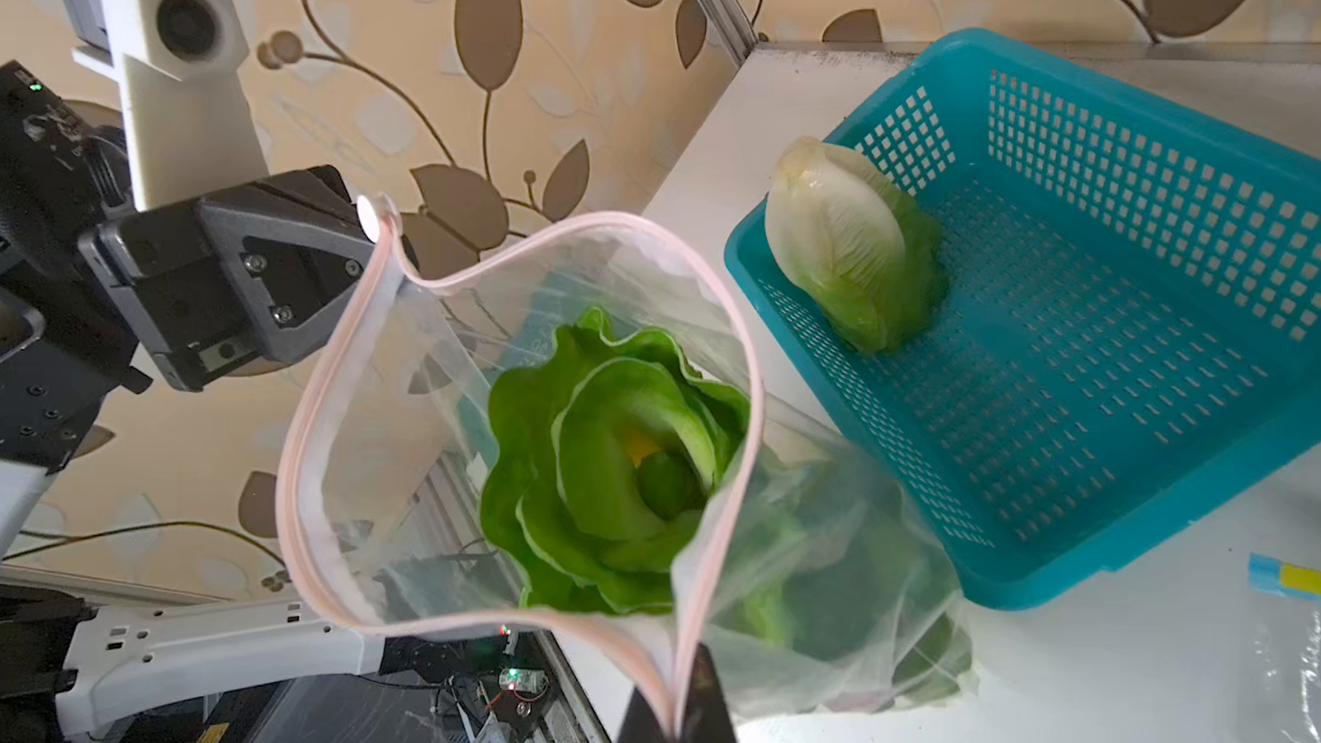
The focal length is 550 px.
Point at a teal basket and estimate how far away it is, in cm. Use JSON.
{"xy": [1194, 301], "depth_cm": 36.5}
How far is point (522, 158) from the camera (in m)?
0.74
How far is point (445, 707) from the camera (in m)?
0.61
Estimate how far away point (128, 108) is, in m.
0.21
